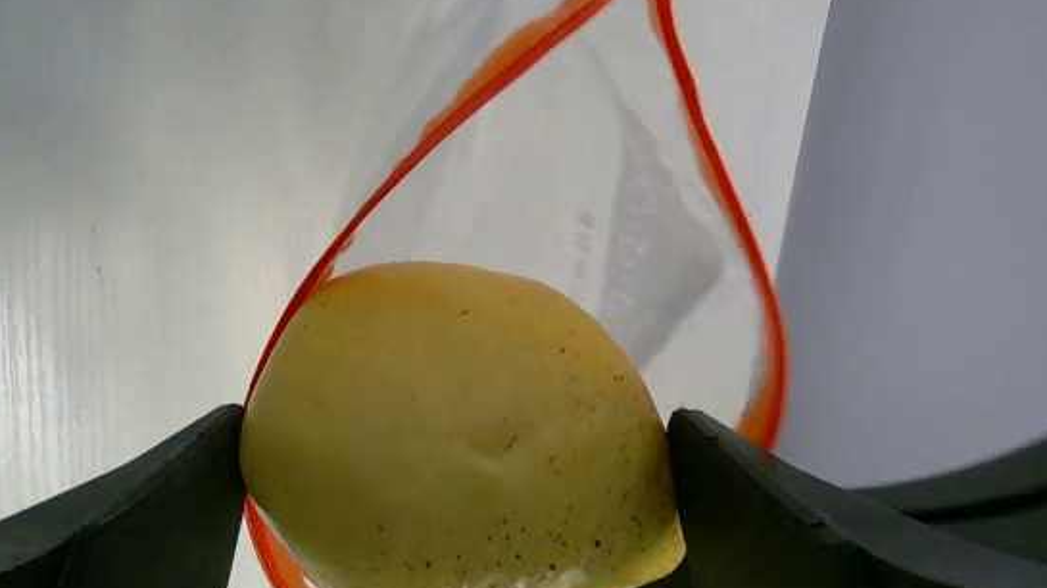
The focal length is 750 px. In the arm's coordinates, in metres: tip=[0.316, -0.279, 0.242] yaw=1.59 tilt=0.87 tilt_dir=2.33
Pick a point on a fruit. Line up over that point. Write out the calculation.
Fruit: pixel (463, 450)
Where the gripper would land: (465, 428)
Gap right in the image ≈ -0.018 m
Gap up in the image ≈ 0.009 m (measured parallel to the ground, though from here the point appears below the landing spot)
Image right, in the arm's axes = (cos(yaw), sin(yaw)) = (cos(1.59), sin(1.59)) = (-0.019, 1.000)
Image up, in the arm's axes = (-sin(yaw), cos(yaw)) = (-1.000, -0.019)
Move = gap right * image right + gap up * image up = -0.018 * (-0.019, 1.000) + 0.009 * (-1.000, -0.019) = (-0.009, -0.018) m
Target = tip + move = (0.316, -0.279) + (-0.009, -0.018) = (0.307, -0.297) m
Length of the move = sqrt((-0.009)^2 + (-0.018)^2) = 0.02012 m
Already lined up (within 0.02 m)? 0.02012 >= 0.02, so no
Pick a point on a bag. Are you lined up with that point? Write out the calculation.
Bag: pixel (636, 239)
Where the gripper would land: (465, 428)
Gap right in the image ≈ 0.348 m
Gap up in the image ≈ -0.041 m (measured parallel to the ground, though from here the point appears above the landing spot)
Image right, in the arm's axes = (cos(yaw), sin(yaw)) = (cos(1.59), sin(1.59)) = (-0.019, 1.000)
Image up, in the arm's axes = (-sin(yaw), cos(yaw)) = (-1.000, -0.019)
Move = gap right * image right + gap up * image up = 0.348 * (-0.019, 1.000) + (-0.041) * (-1.000, -0.019) = (0.034, 0.349) m
Target = tip + move = (0.316, -0.279) + (0.034, 0.349) = (0.350, 0.070) m
Length of the move = sqrt(0.034^2 + 0.349^2) = 0.351 m
Lined up (within 0.02 m)? 0.351 >= 0.02, so no
